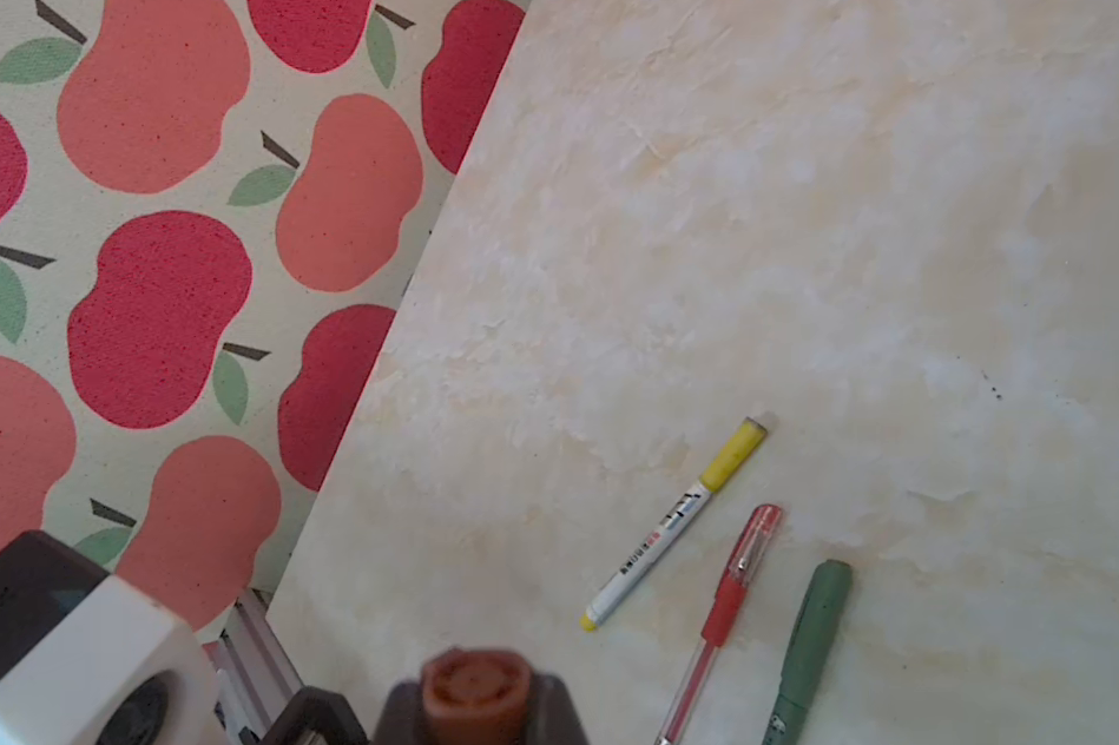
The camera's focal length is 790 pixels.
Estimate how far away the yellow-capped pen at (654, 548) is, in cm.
41.7
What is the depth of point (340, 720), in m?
0.212
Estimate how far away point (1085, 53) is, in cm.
35.6
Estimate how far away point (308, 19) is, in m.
0.746
